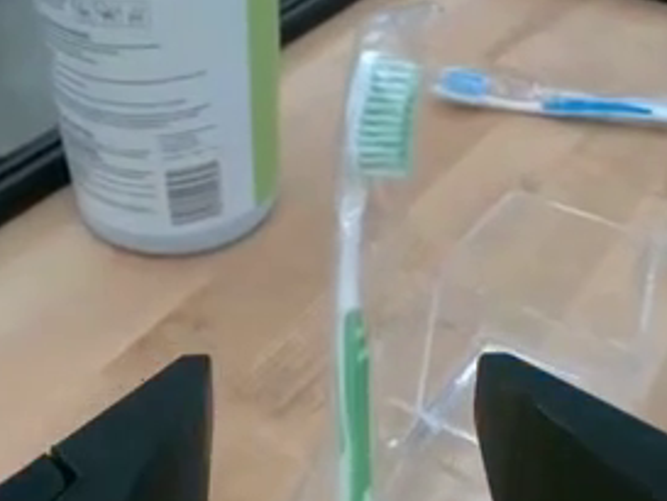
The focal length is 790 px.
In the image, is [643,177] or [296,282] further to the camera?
[643,177]

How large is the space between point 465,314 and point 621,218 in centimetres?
11.1

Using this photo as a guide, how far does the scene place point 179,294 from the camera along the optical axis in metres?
0.365

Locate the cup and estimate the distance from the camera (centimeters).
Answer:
(526, 311), 36.4 centimeters

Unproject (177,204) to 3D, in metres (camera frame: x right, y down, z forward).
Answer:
(-0.072, -0.021, 0.359)

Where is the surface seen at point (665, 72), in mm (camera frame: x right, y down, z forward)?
(213, -115, 526)

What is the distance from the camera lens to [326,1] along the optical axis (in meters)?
0.566

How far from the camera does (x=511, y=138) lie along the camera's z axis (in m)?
0.466

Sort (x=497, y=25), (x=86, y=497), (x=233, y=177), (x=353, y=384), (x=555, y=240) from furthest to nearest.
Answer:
(x=497, y=25) → (x=555, y=240) → (x=233, y=177) → (x=353, y=384) → (x=86, y=497)

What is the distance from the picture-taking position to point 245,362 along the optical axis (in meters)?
0.336

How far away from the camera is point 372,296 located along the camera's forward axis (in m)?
0.368

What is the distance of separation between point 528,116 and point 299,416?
0.845ft

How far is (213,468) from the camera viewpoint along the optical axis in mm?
298

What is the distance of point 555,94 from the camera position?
48.5 centimetres

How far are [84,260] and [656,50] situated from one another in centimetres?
40.0

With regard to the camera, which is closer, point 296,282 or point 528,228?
point 296,282

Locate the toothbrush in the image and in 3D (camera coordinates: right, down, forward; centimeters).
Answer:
(353,358), at (0.5, 2.8, 20.8)

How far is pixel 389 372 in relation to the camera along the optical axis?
336 mm

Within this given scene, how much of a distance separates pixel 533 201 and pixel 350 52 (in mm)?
182
